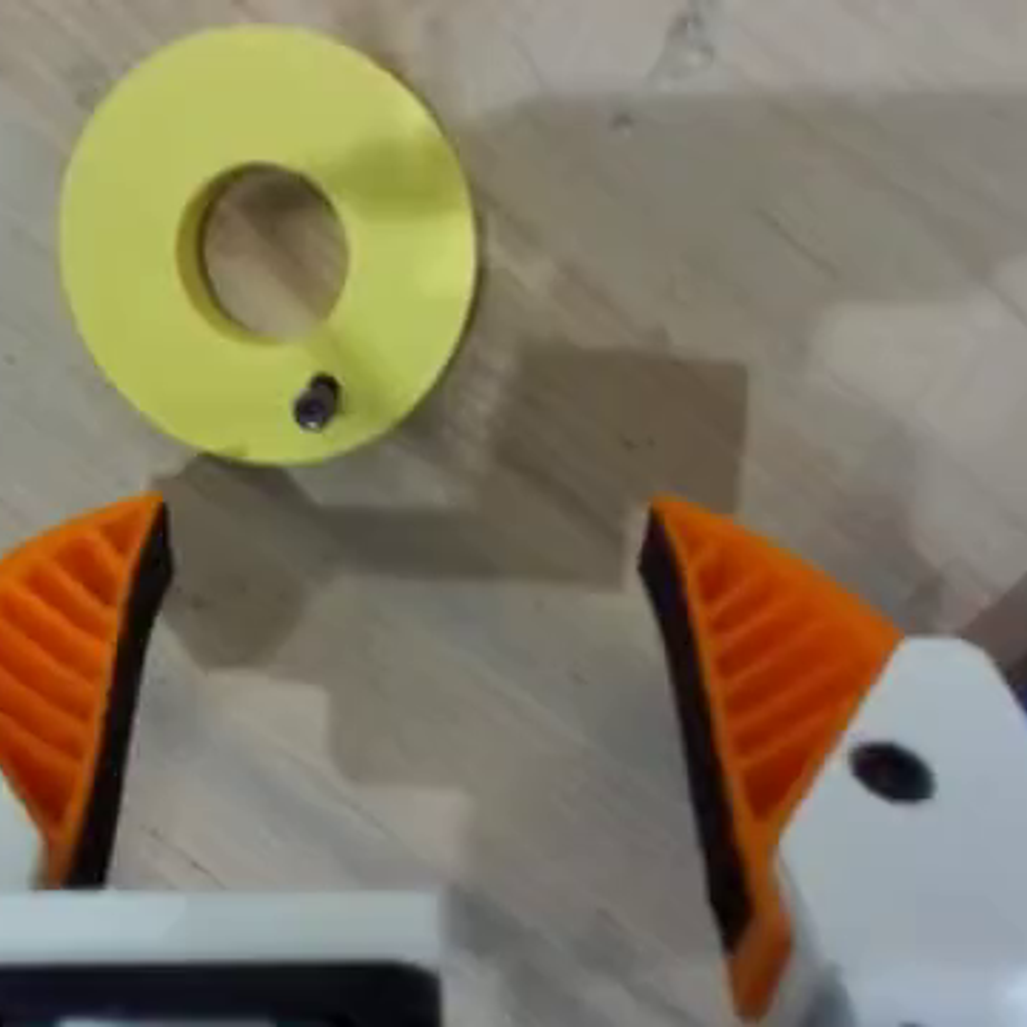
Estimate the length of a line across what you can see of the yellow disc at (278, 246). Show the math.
True span ~ 9.1 cm
Edges: (58, 246), (477, 246)
Span in the image = 477 - 58 = 419 px
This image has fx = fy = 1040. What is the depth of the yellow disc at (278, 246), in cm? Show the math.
Depth = focal length * true span / span in the image = 1040 * 9.1 / 419 = 22.6 cm
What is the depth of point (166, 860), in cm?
28.3
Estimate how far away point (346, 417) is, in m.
0.230
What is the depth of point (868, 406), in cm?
23.1
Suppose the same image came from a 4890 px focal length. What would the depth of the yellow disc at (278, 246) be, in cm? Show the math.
Depth = focal length * true span / span in the image = 4890 * 9.1 / 419 = 106.2 cm
